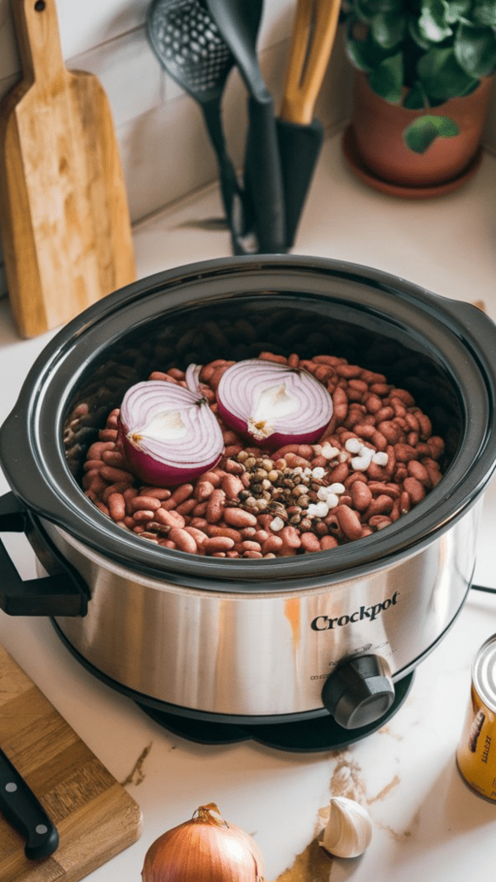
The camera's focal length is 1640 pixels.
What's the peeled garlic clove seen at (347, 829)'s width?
2.7 centimeters
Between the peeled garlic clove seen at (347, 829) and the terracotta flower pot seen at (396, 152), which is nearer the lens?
the peeled garlic clove
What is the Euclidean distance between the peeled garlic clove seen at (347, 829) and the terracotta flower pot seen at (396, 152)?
65.5 centimeters
